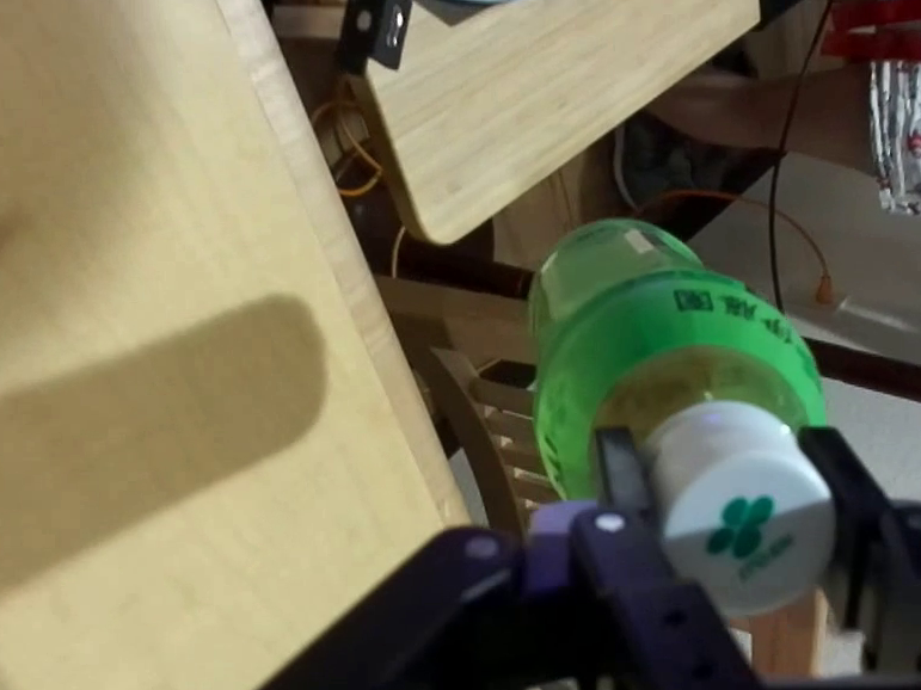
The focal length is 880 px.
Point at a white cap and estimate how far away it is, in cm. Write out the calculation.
Pixel: (741, 490)
Edge pixels: (721, 401), (767, 610)
Size in pixels = √((767 - 721)² + (610 - 401)²) = 214 px
Physical size ≈ 3.7 cm
Depth = focal length · physical size / size in pixels = 880 · 3.7 / 214 = 15.2 cm
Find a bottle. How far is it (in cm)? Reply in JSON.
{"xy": [671, 358], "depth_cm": 17.6}
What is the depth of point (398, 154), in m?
0.463
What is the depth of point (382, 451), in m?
0.468
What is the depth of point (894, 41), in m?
1.040
